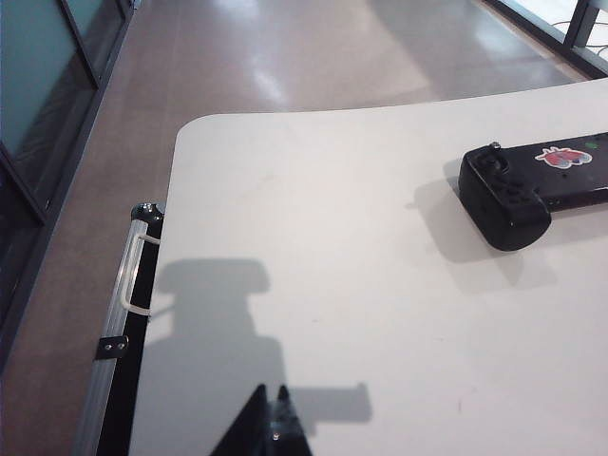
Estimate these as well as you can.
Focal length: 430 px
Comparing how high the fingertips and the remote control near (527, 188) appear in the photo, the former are lower.
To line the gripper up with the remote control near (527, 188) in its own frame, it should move 19 centimetres right and 7 centimetres down.
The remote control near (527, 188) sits 34 centimetres from the gripper's fingertips.
